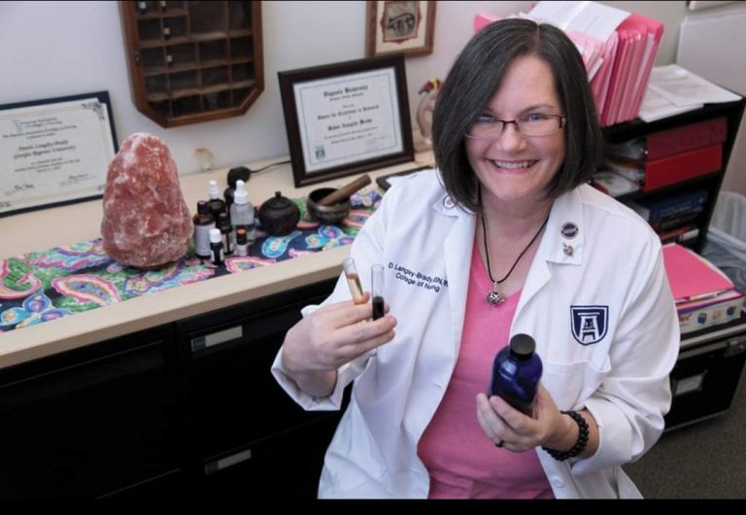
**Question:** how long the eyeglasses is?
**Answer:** 0.15 meters

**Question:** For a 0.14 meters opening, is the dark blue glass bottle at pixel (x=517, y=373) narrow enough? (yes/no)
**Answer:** yes

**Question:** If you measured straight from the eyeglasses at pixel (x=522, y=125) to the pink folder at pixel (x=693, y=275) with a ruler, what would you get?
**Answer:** 0.91 meters

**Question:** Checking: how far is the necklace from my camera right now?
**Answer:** 1.79 meters

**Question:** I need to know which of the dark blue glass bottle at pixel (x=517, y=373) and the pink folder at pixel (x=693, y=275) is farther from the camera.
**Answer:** the pink folder

